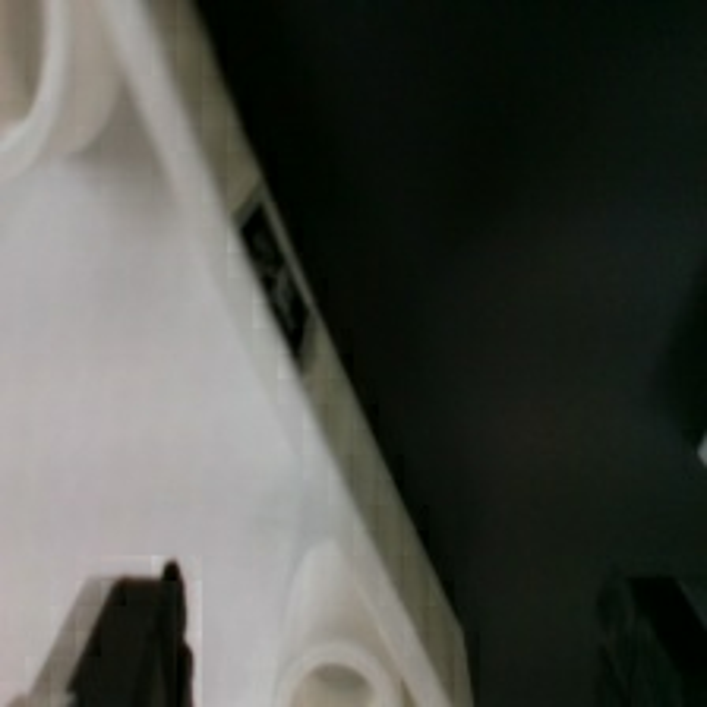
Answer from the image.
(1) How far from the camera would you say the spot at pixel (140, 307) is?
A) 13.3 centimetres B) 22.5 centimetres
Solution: A) 13.3 centimetres
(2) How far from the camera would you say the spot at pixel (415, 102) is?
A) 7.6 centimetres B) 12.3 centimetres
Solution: B) 12.3 centimetres
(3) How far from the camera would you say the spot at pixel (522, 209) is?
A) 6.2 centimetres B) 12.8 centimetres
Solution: B) 12.8 centimetres
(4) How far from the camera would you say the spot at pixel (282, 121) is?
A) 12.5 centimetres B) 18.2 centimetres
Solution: A) 12.5 centimetres
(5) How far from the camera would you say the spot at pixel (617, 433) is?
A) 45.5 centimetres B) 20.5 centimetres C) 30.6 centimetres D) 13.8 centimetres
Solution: D) 13.8 centimetres
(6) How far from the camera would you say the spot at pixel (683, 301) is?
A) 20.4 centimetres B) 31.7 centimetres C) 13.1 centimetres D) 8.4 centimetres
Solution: C) 13.1 centimetres
